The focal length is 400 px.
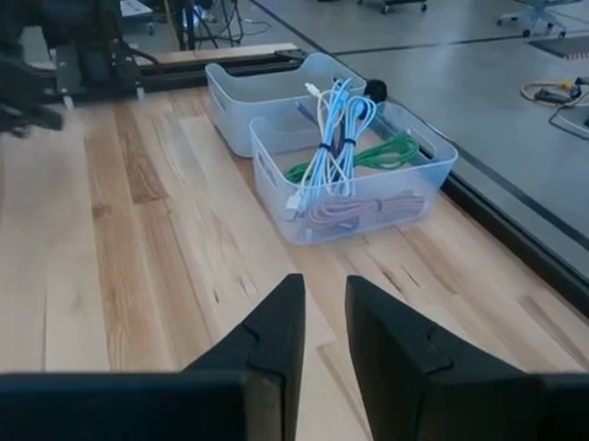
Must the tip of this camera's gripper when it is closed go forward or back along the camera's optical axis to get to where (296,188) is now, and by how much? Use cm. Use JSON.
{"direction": "forward", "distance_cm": 24.5}

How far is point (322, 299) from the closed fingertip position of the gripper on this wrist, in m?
0.26

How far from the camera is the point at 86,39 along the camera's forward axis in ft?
1.92

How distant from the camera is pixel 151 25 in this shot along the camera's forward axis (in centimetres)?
327.0

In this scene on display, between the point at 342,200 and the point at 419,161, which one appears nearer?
the point at 342,200

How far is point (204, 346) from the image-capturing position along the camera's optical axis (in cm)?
31.6

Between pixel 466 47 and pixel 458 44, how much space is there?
3.32 inches

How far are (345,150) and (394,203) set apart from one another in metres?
0.09

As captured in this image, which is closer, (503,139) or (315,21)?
(503,139)

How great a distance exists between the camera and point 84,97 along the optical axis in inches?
23.58

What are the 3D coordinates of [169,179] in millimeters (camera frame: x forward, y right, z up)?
(478, -151, 50)

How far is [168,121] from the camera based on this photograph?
583 millimetres

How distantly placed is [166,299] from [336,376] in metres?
0.16

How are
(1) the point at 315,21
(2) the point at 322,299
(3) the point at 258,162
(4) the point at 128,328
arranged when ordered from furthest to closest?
(1) the point at 315,21 → (3) the point at 258,162 → (2) the point at 322,299 → (4) the point at 128,328

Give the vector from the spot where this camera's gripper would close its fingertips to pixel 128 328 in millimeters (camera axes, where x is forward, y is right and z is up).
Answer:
(213, -145, -70)

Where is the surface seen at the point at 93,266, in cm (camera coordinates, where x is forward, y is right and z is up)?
(36.8, -18.8, -4.3)

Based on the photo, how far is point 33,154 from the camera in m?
0.50

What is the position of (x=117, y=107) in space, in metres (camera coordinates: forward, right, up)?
(0.608, -0.275, 0.175)

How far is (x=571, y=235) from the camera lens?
1.87 meters

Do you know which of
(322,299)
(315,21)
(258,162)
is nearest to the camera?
(322,299)

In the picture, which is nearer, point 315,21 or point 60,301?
point 60,301

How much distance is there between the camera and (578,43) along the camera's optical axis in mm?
3881

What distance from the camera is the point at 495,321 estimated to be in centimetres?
35.6

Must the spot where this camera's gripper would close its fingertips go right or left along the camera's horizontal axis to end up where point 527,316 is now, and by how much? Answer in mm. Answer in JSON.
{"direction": "right", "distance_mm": 202}

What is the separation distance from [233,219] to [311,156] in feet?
0.44

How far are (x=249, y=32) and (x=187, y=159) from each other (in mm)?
3541

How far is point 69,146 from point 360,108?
38.0cm
